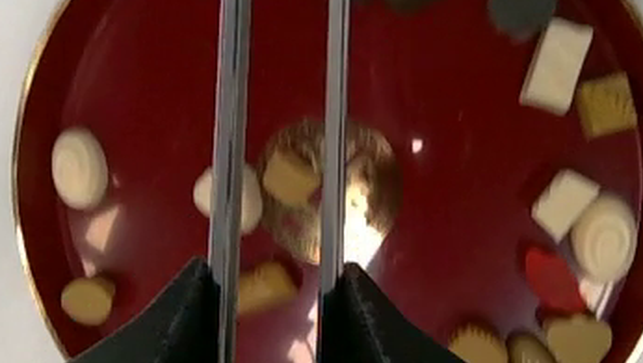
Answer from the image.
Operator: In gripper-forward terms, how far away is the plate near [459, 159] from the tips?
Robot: 5.6 inches.
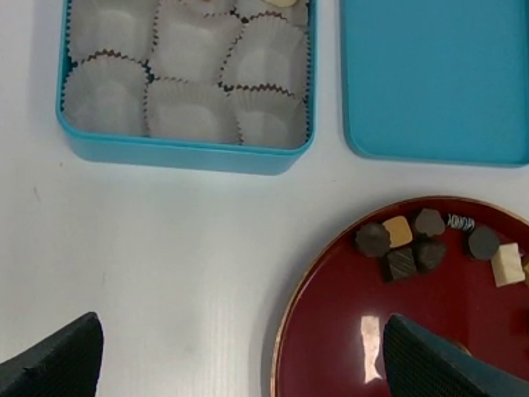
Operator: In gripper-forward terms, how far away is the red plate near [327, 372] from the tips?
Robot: 5.0 inches.
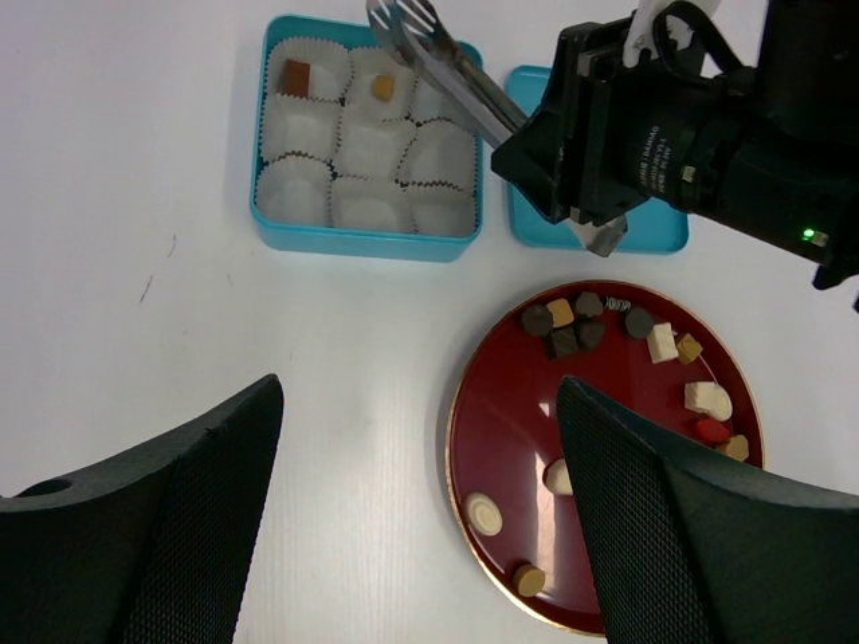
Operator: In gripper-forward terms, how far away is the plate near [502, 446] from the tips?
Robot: 5.0 inches.
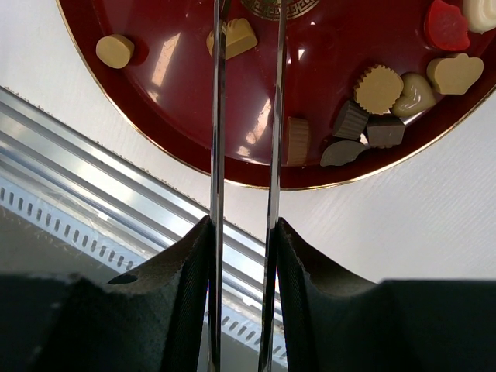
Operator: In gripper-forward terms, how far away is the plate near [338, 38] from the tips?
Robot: 4.8 inches.
